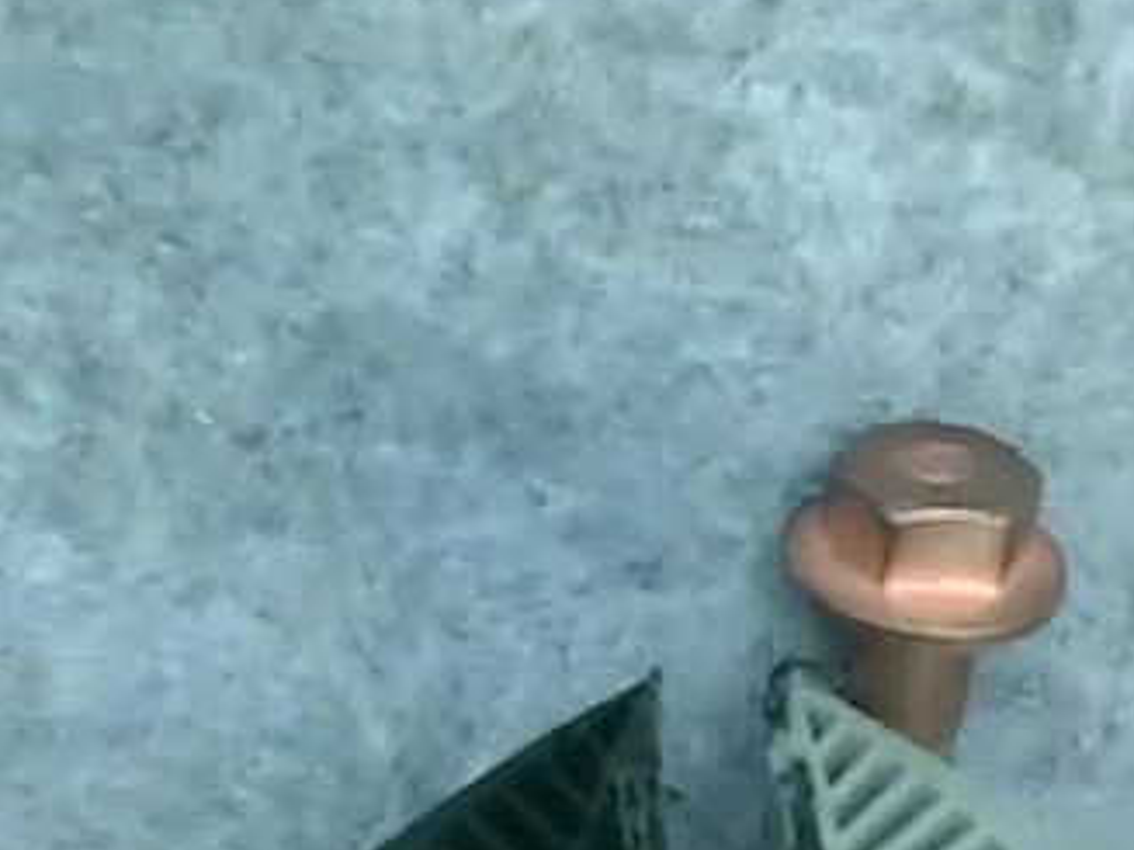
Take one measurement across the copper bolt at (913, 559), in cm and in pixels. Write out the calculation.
True size ~ 1.7 cm
Opposite edges: (825, 494), (1014, 634)
Size in pixels = sqrt((1014 - 825)**2 + (634 - 494)**2) = 235 px
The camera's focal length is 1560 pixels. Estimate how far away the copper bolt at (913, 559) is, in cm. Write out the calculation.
Distance = focal length * true size / size in pixels = 1560 * 1.7 / 235 = 11.3 cm
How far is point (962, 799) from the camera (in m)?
0.110
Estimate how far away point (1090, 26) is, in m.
0.107
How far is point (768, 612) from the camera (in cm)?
12.5
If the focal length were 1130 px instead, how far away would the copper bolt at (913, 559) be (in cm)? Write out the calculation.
Distance = focal length * true size / size in pixels = 1130 * 1.7 / 235 = 8.2 cm
